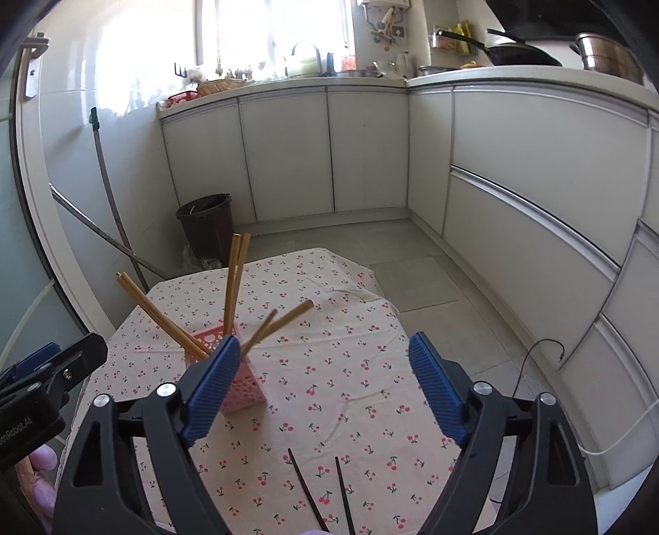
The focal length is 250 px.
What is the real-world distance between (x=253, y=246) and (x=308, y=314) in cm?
89.2

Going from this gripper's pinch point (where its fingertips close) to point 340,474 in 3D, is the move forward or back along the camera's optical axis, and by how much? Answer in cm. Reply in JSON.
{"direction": "forward", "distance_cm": 9.2}

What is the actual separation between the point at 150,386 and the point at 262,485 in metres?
0.252

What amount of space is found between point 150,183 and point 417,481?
1.245 meters

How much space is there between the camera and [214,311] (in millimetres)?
460

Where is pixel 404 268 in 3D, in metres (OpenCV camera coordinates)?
(0.325, -0.014, 1.005)

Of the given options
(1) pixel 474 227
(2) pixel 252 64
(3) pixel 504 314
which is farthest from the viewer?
(2) pixel 252 64

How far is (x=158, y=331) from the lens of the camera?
42.5 centimetres

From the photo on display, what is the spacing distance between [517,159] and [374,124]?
75.0cm

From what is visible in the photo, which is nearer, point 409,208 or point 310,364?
point 310,364

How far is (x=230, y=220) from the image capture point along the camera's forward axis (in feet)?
3.464

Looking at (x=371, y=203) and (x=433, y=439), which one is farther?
(x=371, y=203)

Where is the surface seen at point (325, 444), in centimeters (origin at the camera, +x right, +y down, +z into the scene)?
(0.0, 20.9, 25.8)

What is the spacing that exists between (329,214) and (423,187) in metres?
0.504

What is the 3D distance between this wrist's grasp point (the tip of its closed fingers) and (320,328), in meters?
0.300

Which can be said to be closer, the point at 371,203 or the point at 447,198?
the point at 447,198

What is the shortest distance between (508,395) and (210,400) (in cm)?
72.4

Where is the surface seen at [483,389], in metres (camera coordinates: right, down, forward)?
(0.052, 0.039, 0.065)

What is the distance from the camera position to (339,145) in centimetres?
109.8

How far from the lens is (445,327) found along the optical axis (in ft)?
2.375

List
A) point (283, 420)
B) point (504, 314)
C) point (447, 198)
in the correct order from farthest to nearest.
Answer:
point (447, 198)
point (504, 314)
point (283, 420)

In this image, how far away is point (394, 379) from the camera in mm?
328

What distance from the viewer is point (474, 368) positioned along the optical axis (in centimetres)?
58.4

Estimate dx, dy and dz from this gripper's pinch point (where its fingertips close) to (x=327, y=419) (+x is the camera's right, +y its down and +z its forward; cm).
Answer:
(0.2, 15.2, 15.7)

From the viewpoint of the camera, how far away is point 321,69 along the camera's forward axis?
46.31 inches

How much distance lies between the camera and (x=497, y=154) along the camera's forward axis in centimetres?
56.5

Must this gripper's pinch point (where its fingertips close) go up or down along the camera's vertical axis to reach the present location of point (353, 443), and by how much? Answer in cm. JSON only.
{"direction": "down", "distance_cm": 17.1}
